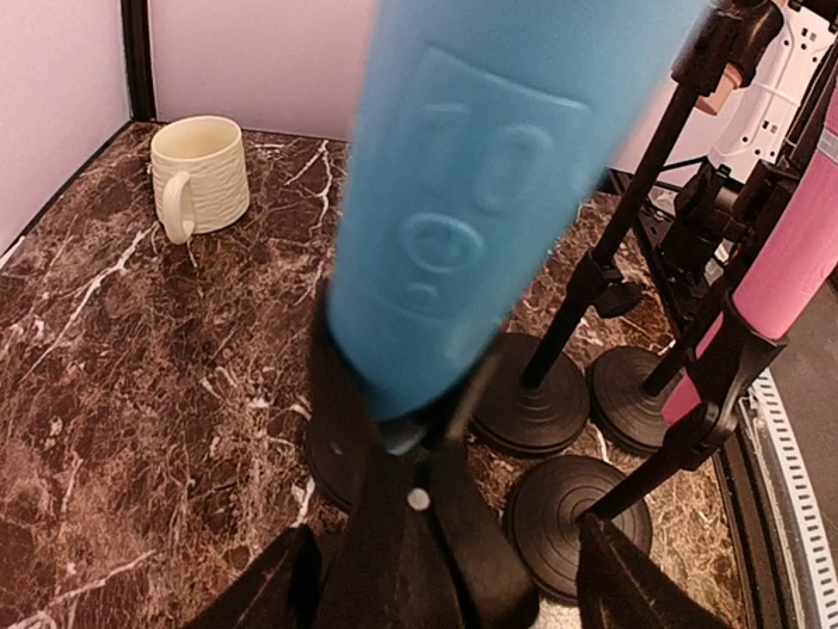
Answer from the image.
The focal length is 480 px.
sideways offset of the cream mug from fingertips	221 mm left
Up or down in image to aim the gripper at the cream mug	Up
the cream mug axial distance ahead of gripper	340 mm
